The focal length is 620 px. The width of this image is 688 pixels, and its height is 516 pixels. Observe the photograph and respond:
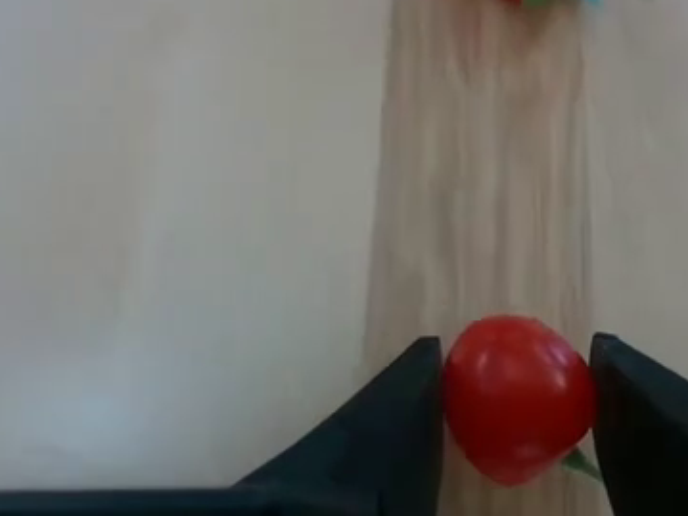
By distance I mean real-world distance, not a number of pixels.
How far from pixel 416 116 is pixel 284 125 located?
28 mm

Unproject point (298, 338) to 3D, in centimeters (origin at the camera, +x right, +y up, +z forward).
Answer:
(-0.8, -1.5, 11.8)

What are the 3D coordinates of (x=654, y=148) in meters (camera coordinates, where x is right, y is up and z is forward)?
(0.072, 0.026, 0.135)

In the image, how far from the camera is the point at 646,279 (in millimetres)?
125

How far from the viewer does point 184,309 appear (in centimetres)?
11.9

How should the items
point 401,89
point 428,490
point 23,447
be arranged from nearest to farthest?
point 428,490 < point 23,447 < point 401,89

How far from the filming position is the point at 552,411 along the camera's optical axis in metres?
0.087

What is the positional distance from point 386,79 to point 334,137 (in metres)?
0.018

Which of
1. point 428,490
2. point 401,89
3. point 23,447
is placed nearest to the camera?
point 428,490

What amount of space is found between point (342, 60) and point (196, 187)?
0.136 feet

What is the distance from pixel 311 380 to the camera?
116 millimetres

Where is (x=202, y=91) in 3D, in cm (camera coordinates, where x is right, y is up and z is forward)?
(-2.8, 3.4, 13.2)

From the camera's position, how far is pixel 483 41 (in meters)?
0.140

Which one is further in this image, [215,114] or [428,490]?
[215,114]

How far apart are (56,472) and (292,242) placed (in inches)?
2.14

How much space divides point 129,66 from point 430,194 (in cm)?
6.5

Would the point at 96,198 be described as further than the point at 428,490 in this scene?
Yes

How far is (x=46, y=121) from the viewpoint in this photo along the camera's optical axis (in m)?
0.129

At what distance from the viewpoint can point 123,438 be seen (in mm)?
112

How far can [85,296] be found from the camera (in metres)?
0.119

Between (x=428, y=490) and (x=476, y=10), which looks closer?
(x=428, y=490)

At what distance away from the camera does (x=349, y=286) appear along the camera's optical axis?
0.400 feet

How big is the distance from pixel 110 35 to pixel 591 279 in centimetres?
11.1
